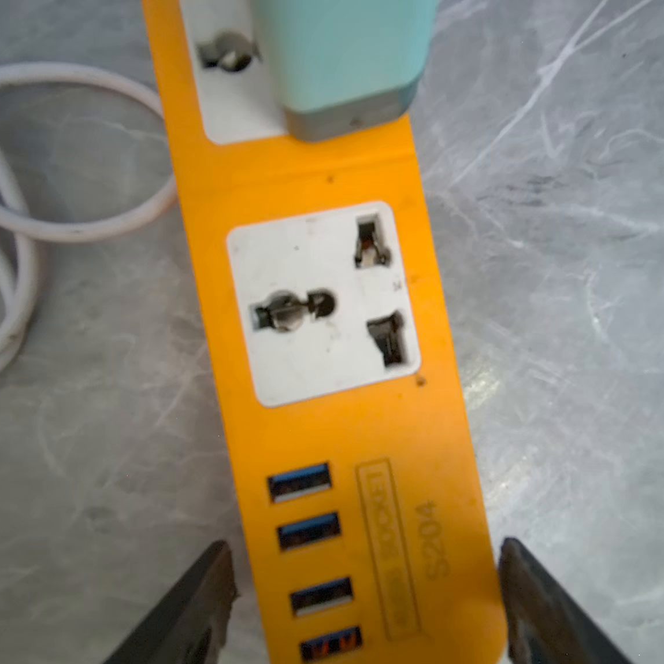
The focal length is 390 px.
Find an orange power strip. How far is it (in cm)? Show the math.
Pixel: (341, 432)
Edge pixels: (211, 361), (446, 316)
Size in the image = sqrt((446 - 211)^2 + (361 - 316)^2) = 239 px
True size ≈ 4.9 cm
Depth = focal length * true size / size in the image = 390 * 4.9 / 239 = 8.0 cm
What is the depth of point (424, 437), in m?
0.081
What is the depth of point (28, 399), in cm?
10.0
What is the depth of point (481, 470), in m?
0.111
